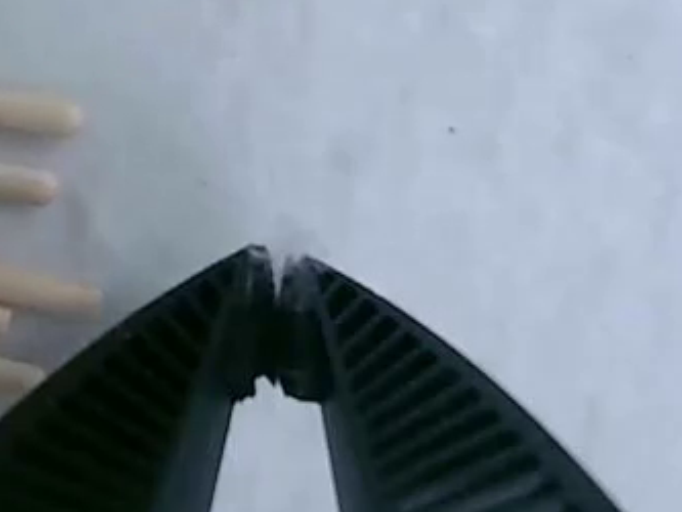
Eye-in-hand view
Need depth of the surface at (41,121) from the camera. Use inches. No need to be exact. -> 5 inches or so.
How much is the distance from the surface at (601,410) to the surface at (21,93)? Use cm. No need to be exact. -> Just about 10 centimetres.
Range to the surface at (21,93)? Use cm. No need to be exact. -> 13 centimetres, roughly.
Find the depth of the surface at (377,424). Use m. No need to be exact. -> The depth is 0.10 metres.
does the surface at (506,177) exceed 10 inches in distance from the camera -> No
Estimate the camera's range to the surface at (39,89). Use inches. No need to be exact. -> Around 5 inches.
